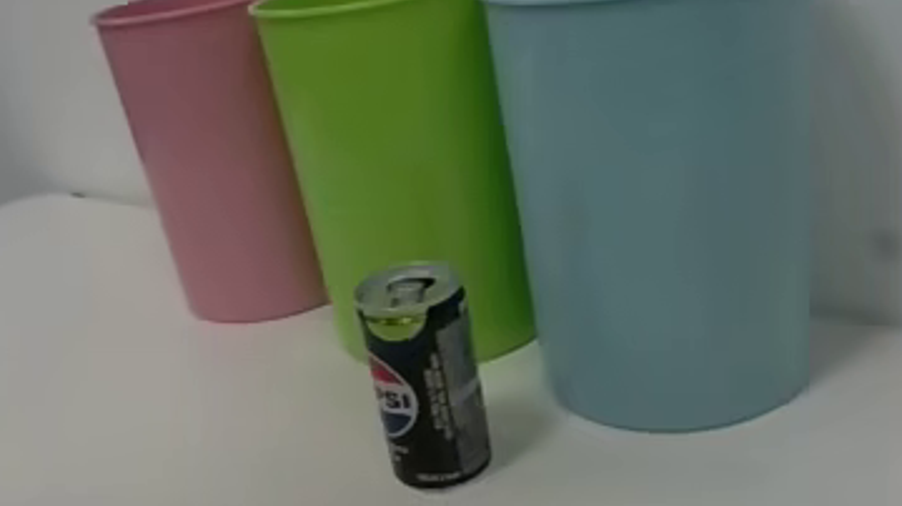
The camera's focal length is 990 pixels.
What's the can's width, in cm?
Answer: 4.9 centimetres.
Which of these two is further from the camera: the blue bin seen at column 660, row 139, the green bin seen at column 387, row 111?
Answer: The green bin.
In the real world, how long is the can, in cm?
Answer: 11.0 centimetres.
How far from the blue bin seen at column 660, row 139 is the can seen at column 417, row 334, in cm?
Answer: 13.9 centimetres.
